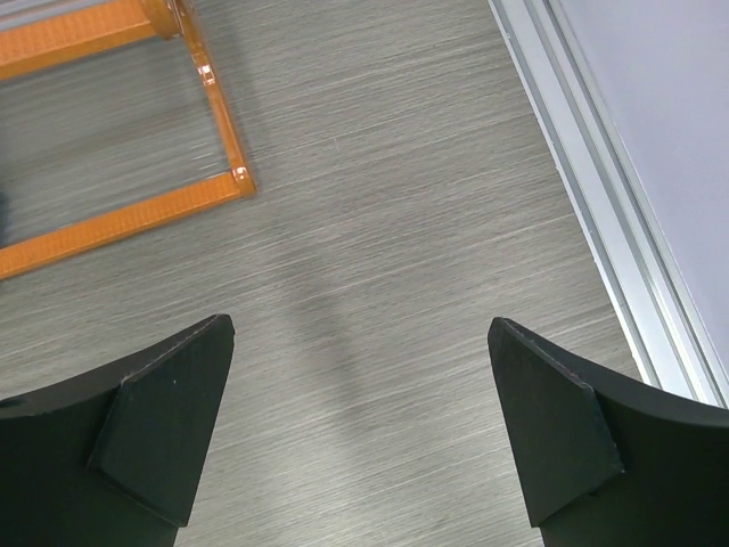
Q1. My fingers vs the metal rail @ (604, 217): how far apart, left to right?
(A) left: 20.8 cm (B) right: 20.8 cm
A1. (B)

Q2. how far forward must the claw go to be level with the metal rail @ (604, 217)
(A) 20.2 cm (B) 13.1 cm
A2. (A)

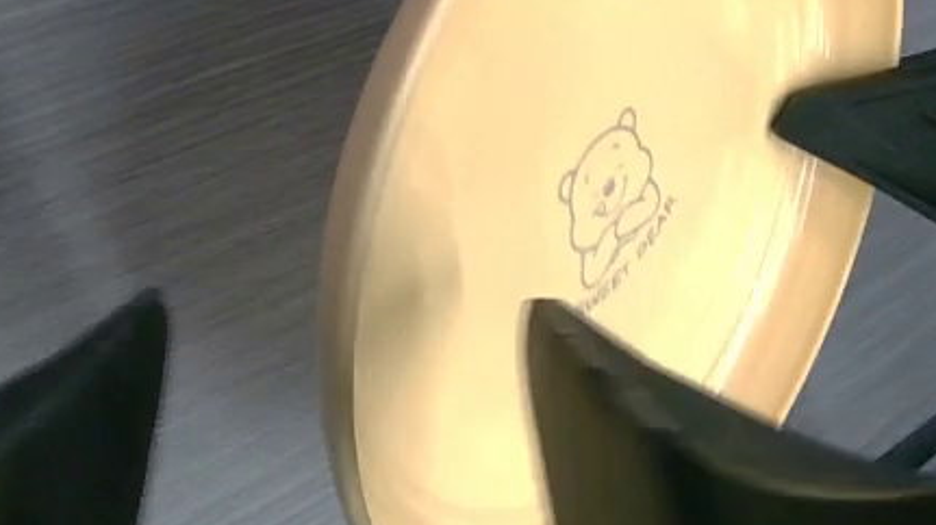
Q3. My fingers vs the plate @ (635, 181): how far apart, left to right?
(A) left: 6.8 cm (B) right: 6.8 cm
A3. (B)

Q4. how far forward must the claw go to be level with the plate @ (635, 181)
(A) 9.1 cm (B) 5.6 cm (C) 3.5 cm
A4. (B)

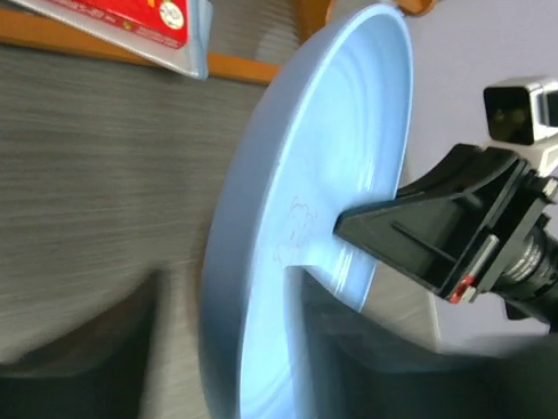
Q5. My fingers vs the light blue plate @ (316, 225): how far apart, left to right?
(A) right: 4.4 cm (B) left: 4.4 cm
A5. (A)

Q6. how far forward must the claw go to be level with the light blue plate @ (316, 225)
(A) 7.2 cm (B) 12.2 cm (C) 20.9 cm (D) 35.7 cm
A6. (A)

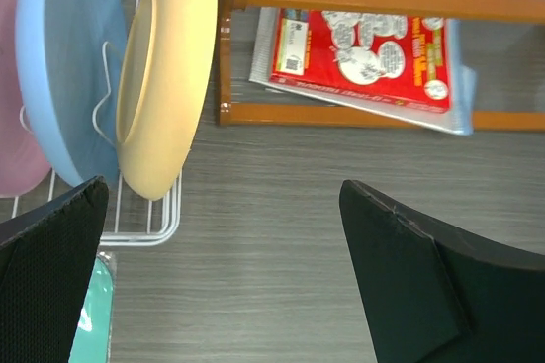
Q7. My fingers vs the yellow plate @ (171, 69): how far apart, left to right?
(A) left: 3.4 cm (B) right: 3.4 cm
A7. (A)

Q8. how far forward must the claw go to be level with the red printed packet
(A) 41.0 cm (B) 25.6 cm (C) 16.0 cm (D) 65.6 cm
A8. (B)

